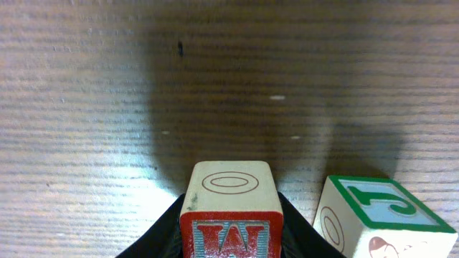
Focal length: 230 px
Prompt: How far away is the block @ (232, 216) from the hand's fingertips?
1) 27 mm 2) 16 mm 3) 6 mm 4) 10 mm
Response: 1)

